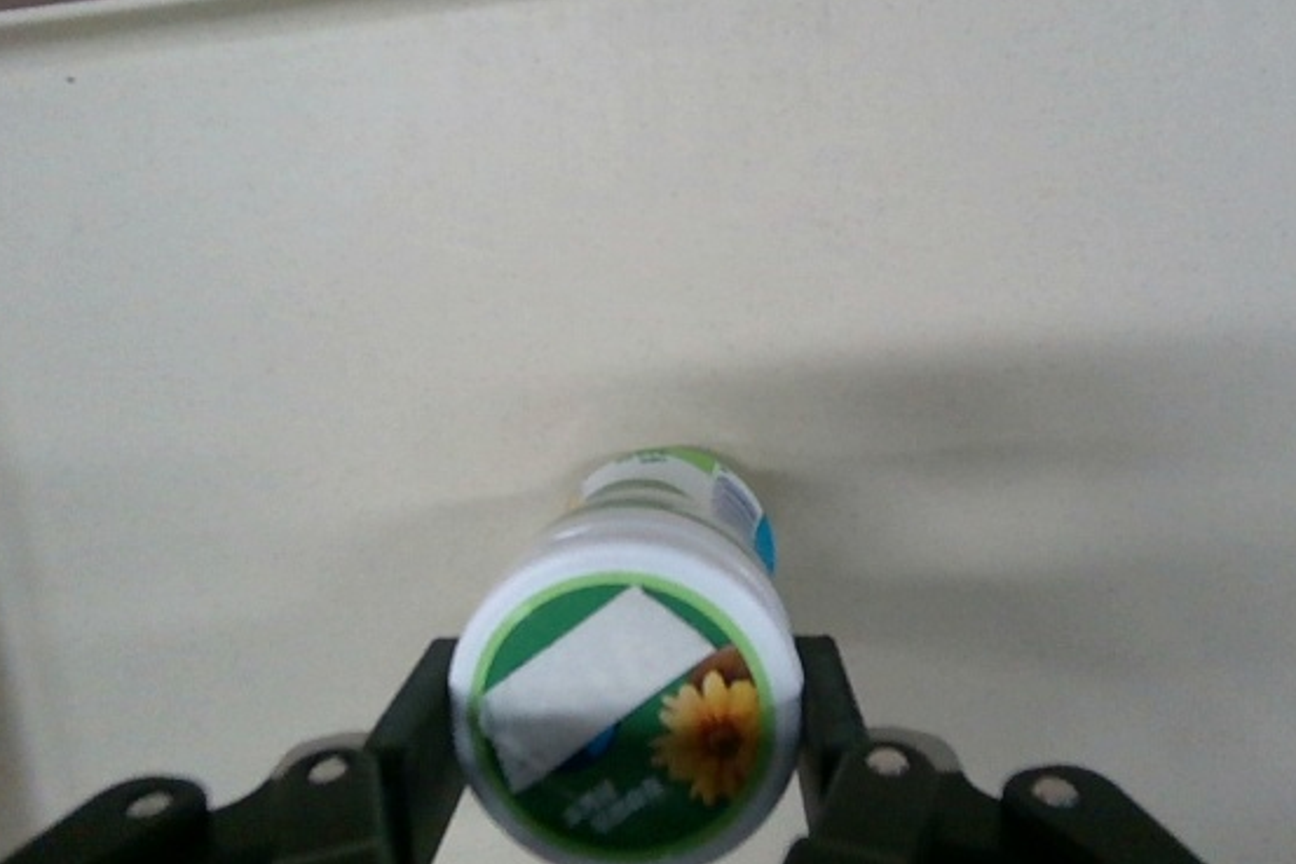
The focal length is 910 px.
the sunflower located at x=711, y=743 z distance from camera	13.6 centimetres.
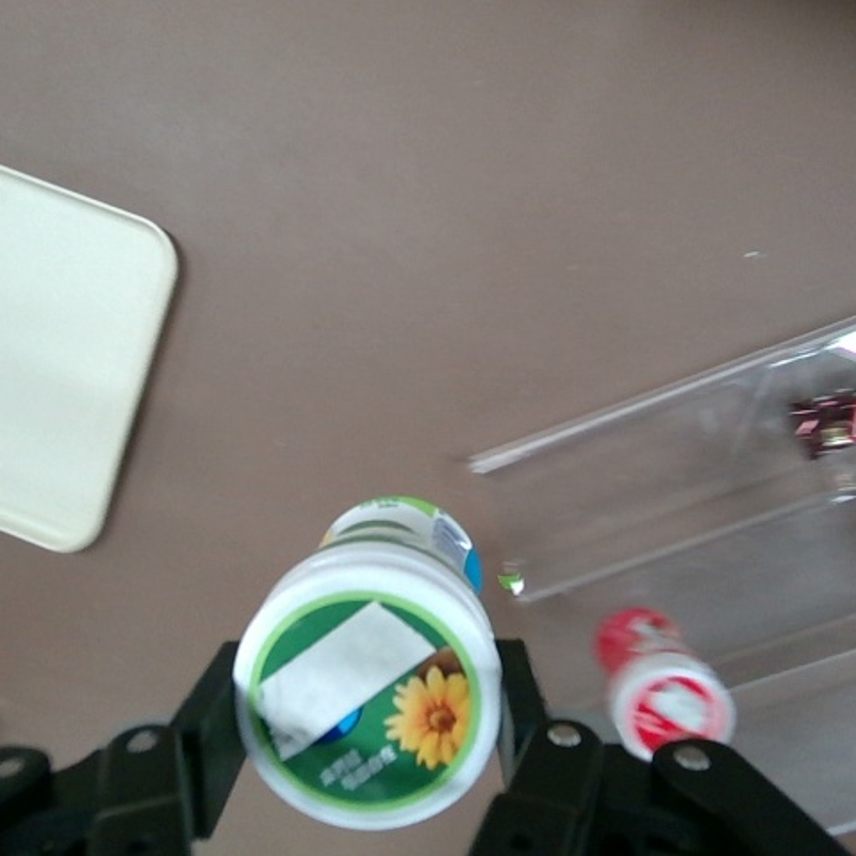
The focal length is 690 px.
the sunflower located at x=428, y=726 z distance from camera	13.7 centimetres.
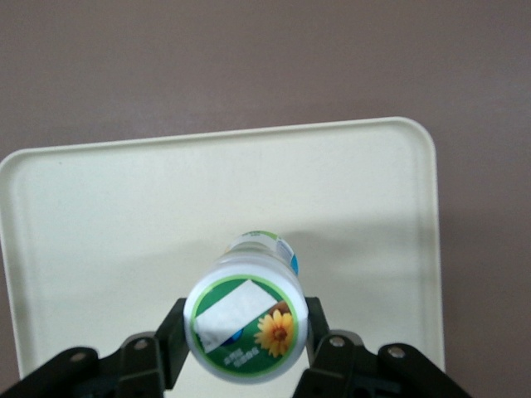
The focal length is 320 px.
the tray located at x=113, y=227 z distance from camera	29.4 centimetres.
